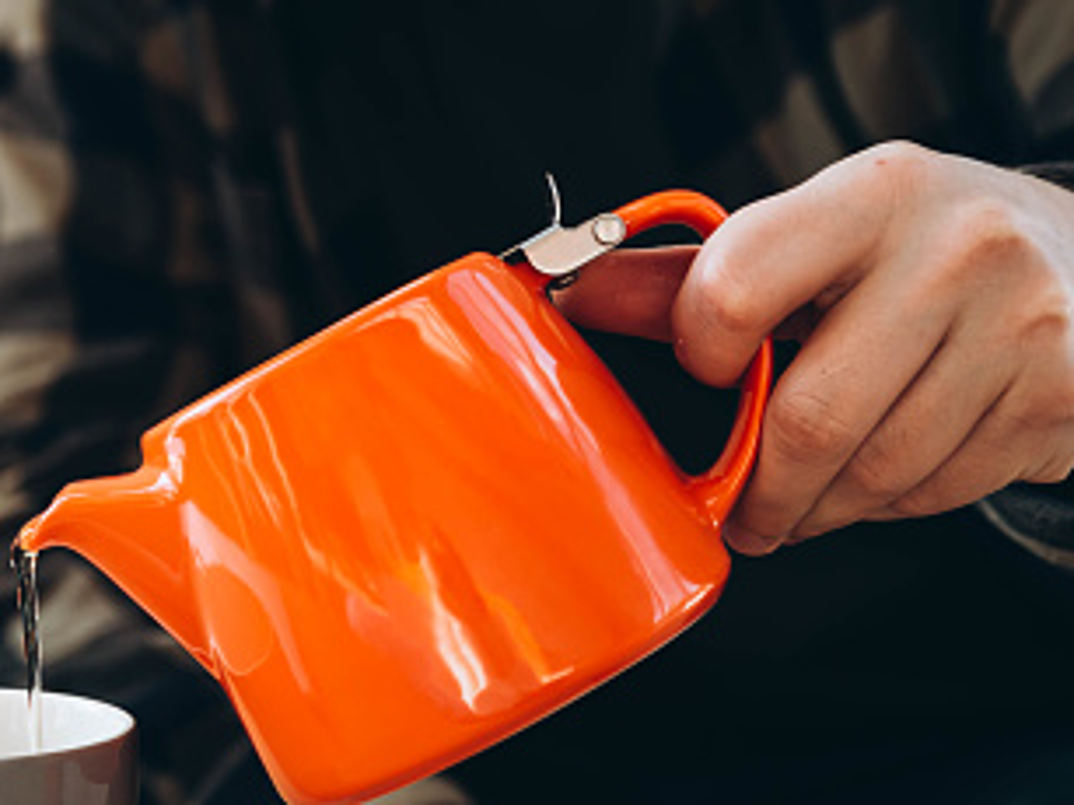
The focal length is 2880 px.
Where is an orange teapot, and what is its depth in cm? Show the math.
Position in the image: (418, 523)
Endpoints: (166, 628), (767, 376)
Apparent span = √((767 − 166)² + (628 − 376)²) = 652 px
True span ≈ 13.8 cm
Distance = focal length × true span / apparent span = 2880 × 13.8 / 652 = 61.0 cm
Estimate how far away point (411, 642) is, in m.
0.610
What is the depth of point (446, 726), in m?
0.612
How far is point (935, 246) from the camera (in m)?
0.628
